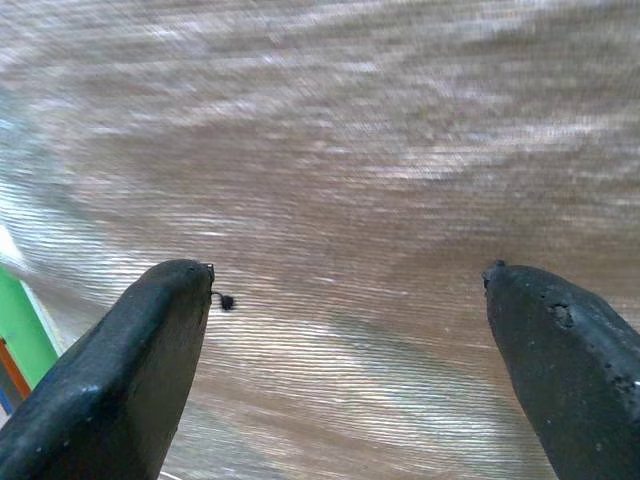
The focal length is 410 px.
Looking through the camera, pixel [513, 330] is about 8.6 cm away.
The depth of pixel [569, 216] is 9.2 cm.
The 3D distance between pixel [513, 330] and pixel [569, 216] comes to 3.0 cm.
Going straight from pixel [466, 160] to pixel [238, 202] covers 6.3 cm.
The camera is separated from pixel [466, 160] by 9.0 cm.
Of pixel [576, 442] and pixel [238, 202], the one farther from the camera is pixel [238, 202].
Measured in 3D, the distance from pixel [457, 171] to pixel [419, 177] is 0.9 cm.
